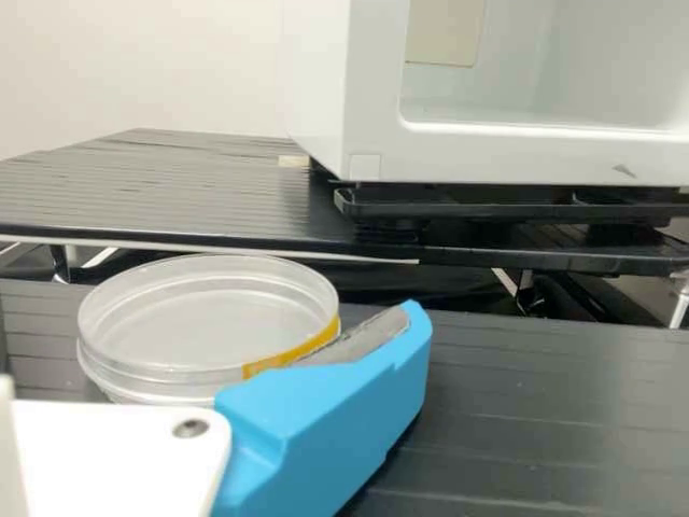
(1) Guess how far the point at (547, 203) is from the lens. Reply in plain English.
Solution: I'd say 33 cm.
(2) Need depth of the point at (619, 219) from the camera. Reply in plain English.
Solution: Somewhere near 34 cm.
(3) Find the depth of the point at (508, 179). Reply in plain English.
Solution: Its depth is about 31 cm.
(4) How much distance separates the camera from the point at (150, 191)? Reply in plain English.
Solution: Roughly 43 cm.
(5) Determine whether the point at (31, 93) is located at a distance greater than 100 cm from the camera. (yes/no)
Solution: no
